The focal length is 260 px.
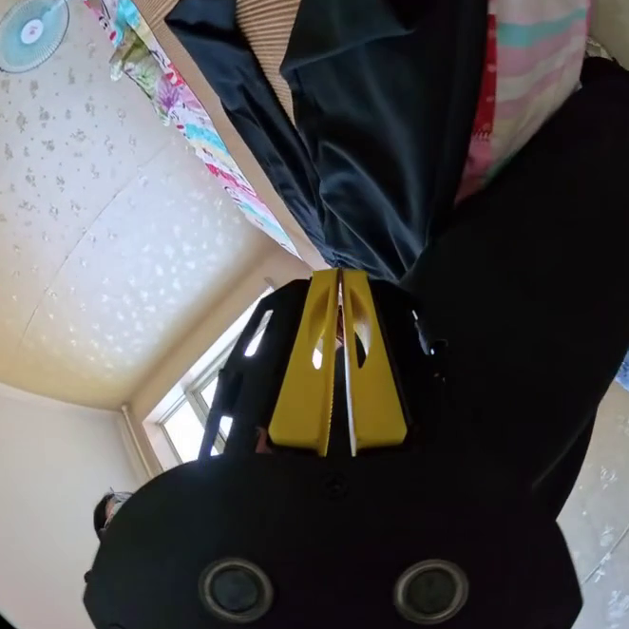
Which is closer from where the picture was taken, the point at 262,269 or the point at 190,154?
the point at 190,154

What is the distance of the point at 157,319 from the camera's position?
183.4cm

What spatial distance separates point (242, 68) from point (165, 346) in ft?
7.28

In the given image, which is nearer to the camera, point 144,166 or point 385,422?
point 385,422

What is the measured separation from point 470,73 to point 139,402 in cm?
287.9

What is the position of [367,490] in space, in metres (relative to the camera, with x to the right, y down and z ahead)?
(0.010, 0.036, 0.048)

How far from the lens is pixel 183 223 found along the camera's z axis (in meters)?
1.49

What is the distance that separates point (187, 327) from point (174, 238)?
834 mm

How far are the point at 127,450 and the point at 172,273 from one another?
169.1 cm

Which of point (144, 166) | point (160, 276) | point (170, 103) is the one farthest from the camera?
point (160, 276)

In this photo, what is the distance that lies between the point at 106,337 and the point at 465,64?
7.360 feet

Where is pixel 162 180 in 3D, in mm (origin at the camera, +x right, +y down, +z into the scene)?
(-865, -715, 1226)

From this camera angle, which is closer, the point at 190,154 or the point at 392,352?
the point at 392,352

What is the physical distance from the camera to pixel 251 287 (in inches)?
81.37

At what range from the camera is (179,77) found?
0.52 metres

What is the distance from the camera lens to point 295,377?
0.08 meters

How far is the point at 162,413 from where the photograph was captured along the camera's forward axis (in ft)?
7.26

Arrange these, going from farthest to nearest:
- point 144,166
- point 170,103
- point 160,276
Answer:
point 160,276
point 144,166
point 170,103

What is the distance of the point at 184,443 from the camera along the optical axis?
2232mm

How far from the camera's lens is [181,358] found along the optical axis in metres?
2.13

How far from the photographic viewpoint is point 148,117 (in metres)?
0.94

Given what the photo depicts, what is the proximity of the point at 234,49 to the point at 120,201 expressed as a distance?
1340 mm

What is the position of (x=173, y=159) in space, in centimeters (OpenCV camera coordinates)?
(-79.5, -81.6, 118.1)
